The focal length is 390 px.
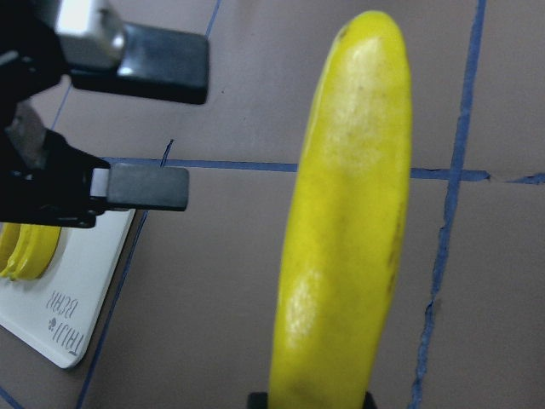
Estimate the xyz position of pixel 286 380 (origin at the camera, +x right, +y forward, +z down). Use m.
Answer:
(0.004, 0.118, 0.053)

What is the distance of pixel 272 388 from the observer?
123 mm

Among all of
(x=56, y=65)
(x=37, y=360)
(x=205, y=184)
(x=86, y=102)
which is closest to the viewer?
(x=56, y=65)

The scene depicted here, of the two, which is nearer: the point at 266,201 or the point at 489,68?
the point at 489,68

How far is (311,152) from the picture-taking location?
0.13m

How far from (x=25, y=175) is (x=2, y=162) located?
1.7 centimetres

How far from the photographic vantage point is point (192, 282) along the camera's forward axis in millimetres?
472

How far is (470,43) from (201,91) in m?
0.32

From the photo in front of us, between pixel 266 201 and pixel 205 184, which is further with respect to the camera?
pixel 205 184

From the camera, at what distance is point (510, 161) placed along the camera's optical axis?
32.4 cm

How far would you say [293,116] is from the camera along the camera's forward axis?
0.47 metres

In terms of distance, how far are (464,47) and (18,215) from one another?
1.303ft

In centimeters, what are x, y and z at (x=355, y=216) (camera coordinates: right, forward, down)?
(2.4, 11.7, 0.4)

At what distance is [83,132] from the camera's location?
0.75 metres

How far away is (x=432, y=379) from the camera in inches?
11.96

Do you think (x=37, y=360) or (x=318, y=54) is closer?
(x=318, y=54)

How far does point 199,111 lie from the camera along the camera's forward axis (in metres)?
0.57

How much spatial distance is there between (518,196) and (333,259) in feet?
0.87

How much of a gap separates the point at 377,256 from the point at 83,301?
56.4 centimetres

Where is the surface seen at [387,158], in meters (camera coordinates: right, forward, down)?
(0.034, 0.117, -0.013)

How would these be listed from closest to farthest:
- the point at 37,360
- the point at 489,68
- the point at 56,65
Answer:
the point at 56,65, the point at 489,68, the point at 37,360

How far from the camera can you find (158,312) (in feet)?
1.60
